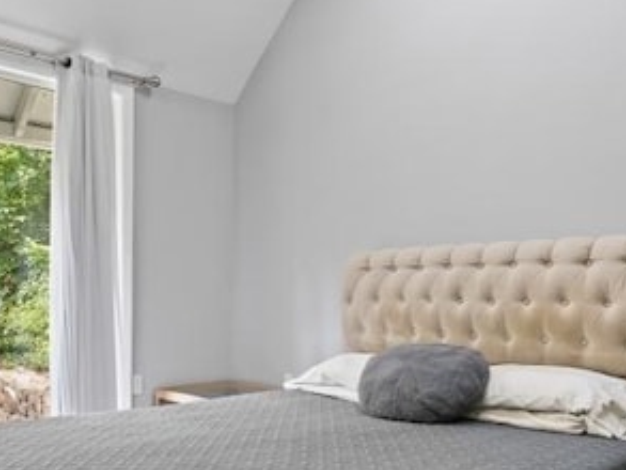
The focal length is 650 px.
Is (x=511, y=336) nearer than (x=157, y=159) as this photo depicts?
Yes

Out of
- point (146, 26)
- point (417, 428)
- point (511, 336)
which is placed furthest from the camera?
point (146, 26)

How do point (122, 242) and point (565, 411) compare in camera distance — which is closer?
point (565, 411)

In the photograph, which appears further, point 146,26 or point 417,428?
point 146,26

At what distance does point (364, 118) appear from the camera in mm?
3592

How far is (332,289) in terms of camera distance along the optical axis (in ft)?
12.0

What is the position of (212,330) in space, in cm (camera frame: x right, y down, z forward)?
(-66, 62, 413)

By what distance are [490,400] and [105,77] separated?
8.53 feet

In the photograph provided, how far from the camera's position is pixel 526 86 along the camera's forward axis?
2980mm

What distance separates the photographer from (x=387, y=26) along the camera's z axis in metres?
3.53

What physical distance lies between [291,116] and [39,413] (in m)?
2.25

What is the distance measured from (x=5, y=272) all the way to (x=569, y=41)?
295 centimetres

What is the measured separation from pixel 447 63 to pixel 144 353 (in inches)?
91.1

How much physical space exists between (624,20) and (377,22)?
1.26 metres

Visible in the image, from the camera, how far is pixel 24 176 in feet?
11.5

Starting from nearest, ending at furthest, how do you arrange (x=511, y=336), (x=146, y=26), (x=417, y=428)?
1. (x=417, y=428)
2. (x=511, y=336)
3. (x=146, y=26)

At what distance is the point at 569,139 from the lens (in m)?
2.83

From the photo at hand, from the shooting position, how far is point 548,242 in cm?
276

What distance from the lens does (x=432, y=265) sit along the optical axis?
3079 millimetres

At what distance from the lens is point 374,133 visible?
11.6 feet

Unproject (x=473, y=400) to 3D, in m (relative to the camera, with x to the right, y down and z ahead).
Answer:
(0.56, 0.59, 2.29)

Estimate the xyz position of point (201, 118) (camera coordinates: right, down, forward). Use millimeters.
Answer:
(-727, -739, 4197)

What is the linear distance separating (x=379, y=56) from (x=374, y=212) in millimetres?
822
